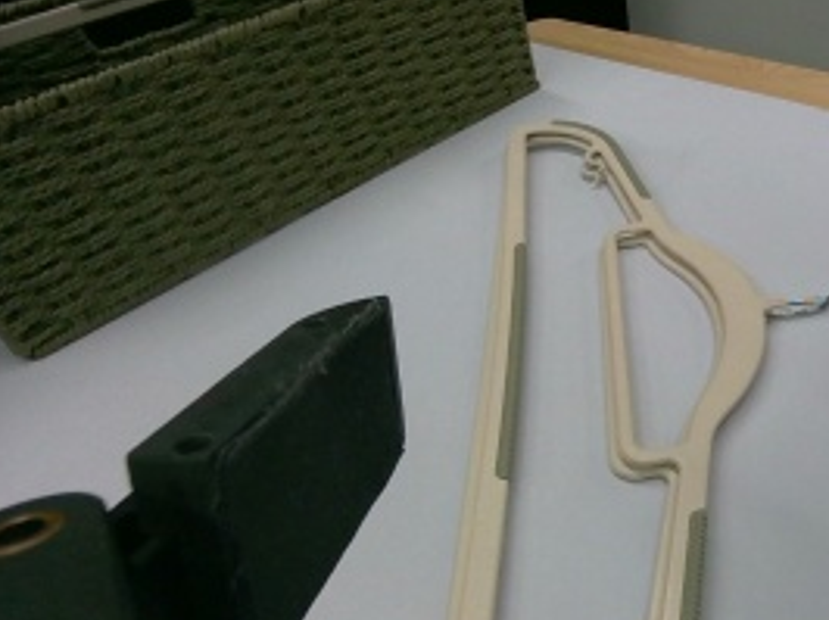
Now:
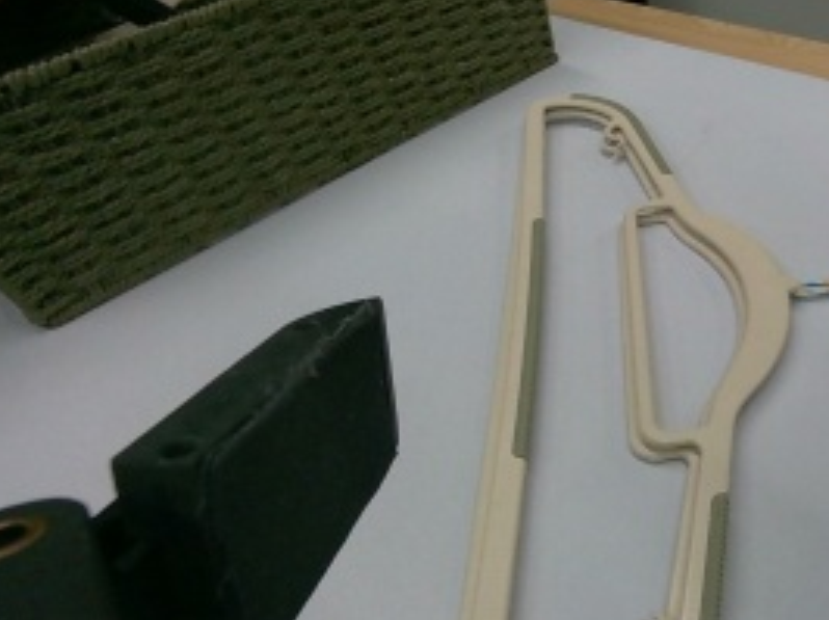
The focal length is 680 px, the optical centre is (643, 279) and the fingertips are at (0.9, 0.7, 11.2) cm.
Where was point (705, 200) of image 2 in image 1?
[684, 223]
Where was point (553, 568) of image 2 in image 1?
[535, 588]
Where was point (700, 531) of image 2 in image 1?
[679, 548]
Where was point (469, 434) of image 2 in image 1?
[452, 457]
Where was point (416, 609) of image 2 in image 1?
out of view
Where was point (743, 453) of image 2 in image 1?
[721, 470]
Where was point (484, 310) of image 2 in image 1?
[467, 334]
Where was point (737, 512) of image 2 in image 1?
[715, 528]
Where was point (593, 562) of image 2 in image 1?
[575, 581]
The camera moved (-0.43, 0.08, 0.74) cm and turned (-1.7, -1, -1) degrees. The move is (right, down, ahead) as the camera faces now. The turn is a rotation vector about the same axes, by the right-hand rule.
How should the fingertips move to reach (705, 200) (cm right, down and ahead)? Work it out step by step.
Match in image 1: (684, 223)
Lens distortion: small
With the camera's turn undone = (684, 223) rotated by (1.7, 1, 1) degrees = (697, 203)
Parallax in x = 697 - 705 = -8 px, too small to triangulate
Estimated depth ≈ 37.6 cm
Right of the camera = (x - centre x) × depth / focal length = (705 - 643) × 37.6 / 680 = 3.4 cm
Down from the camera = (y - centre y) × depth / focal length = (200 - 279) × 37.6 / 680 = -4.4 cm
From the fingertips = (right, down, depth) - fingertips = (3.4, -4.4, 37.6) - (0.9, 0.7, 11.2) = (2.5, -5.1, 26.4) cm
If I closed now, would that point be between the fingertips? no
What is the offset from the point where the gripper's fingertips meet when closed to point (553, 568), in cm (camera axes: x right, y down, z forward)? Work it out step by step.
Match in image 1: (535, 588)
Lens distortion: small
With the camera's turn undone = (535, 588) rotated by (1.7, 1, 1) degrees = (543, 561)
Parallax in x = 543 - 553 = -10 px
Pixels from centre = 543 - 643 = -100 px
Depth = (focal length × move right - pixels from centre × move ahead) / parallax = (680 × (-0.43) - (-100) × 0.74) / (-10) = (-292.4 - (-74)) / (-10) = -218.4 / (-10) = 21.8 cm
Right of the camera = (x - centre x) × depth / focal length = (553 - 643) × 21.8 / 680 = -2.9 cm
Down from the camera = (y - centre y) × depth / focal length = (568 - 279) × 21.8 / 680 = 9.3 cm
From the fingertips = (right, down, depth) - fingertips = (-2.9, 9.3, 21.8) - (0.9, 0.7, 11.2) = (-3.8, 8.6, 10.6) cm
If I closed now, would that point be between the fingertips? no
